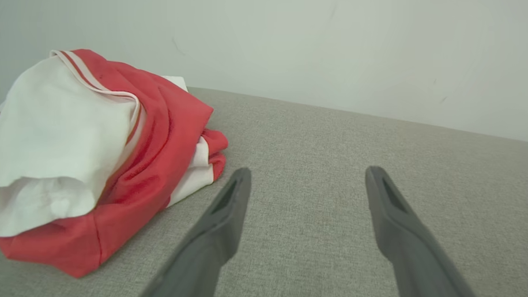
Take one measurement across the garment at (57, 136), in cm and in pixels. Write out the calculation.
Real span ≈ 14.0 cm
Opposite edges: (16, 81), (131, 236)
Apparent span = √((131 - 16)² + (236 - 81)²) = 193 px
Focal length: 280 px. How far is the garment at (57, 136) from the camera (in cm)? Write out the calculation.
Depth = focal length · real span / apparent span = 280 · 14.0 / 193 = 20.3 cm
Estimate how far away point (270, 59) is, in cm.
60.1
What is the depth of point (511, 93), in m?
0.588
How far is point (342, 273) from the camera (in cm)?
20.8
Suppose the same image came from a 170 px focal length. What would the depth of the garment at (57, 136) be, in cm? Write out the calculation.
Depth = focal length · real span / apparent span = 170 · 14.0 / 193 = 12.3 cm
